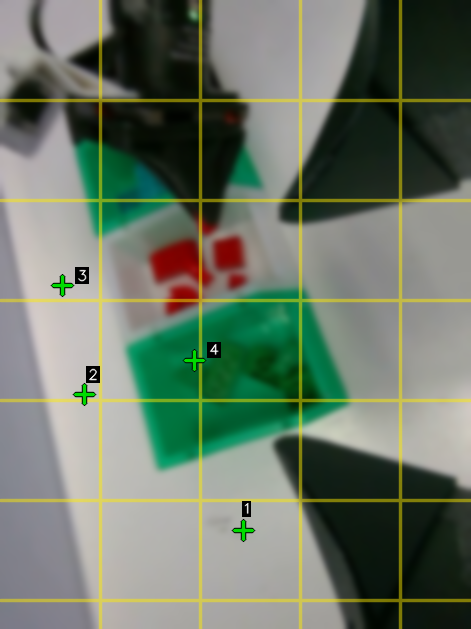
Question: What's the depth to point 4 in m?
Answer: 0.432 m

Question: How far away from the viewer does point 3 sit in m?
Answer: 0.499 m

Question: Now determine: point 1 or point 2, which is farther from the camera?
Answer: Point 2

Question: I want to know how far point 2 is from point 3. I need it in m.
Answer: 0.146 m

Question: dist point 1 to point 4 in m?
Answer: 0.183 m

